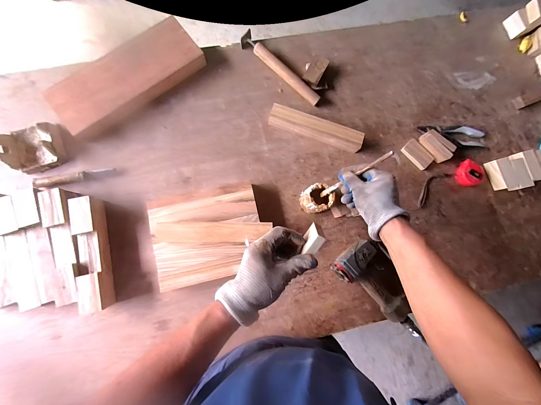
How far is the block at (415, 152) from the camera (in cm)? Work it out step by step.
Opposite edges: (406, 143), (429, 165)
Real size across the line of sight ≈ 8.9 cm
Size in pixels = √((429 - 406)² + (165 - 143)²) = 32 px
Focal length ≈ 230 px
Distance = focal length · real size / size in pixels = 230 · 8.9 / 32 = 64.0 cm
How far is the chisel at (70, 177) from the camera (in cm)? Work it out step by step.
Opposite edges: (32, 184), (117, 170)
Real size across the line of sight ≈ 21.4 cm
Size in pixels = √((117 - 32)² + (184 - 170)²) = 86 px
Distance = focal length · real size / size in pixels = 230 · 21.4 / 86 = 57.2 cm
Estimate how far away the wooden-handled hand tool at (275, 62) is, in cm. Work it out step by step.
Opposite edges: (242, 35), (315, 106)
Real size across the line of sight ≈ 27.9 cm
Size in pixels = √((315 - 242)² + (106 - 35)²) = 102 px
Distance = focal length · real size / size in pixels = 230 · 27.9 / 102 = 62.9 cm
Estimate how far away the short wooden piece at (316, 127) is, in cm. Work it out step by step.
Opposite edges: (269, 112), (362, 144)
Real size across the line of sight ≈ 26.2 cm
Size in pixels = √((362 - 269)² + (144 - 112)²) = 98 px
Distance = focal length · real size / size in pixels = 230 · 26.2 / 98 = 61.5 cm
